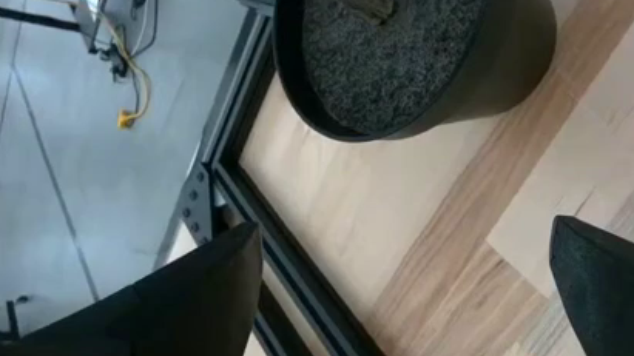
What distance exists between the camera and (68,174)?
3737 millimetres

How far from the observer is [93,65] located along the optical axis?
11.168ft

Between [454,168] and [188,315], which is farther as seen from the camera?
[454,168]

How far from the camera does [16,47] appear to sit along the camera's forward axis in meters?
4.50

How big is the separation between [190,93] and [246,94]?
2.15m

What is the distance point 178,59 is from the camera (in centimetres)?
256.9

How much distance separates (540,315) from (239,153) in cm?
28.6

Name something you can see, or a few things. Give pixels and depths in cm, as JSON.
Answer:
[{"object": "plant pot", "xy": [398, 2], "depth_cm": 20.9}]

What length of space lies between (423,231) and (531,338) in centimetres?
8.3

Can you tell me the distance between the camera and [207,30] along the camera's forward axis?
2365 mm

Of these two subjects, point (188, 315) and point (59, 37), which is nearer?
point (188, 315)

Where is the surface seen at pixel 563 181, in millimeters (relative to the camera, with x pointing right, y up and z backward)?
(121, -2, -236)

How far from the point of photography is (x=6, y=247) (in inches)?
188.98

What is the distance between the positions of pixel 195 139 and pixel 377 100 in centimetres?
227.7

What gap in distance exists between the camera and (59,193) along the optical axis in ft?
12.72

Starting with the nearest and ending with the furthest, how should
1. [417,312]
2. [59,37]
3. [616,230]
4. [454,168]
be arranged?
[616,230] → [454,168] → [417,312] → [59,37]

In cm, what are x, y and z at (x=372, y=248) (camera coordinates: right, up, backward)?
(3.7, -4.7, -33.2)

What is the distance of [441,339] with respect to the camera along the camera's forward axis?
11.41 inches
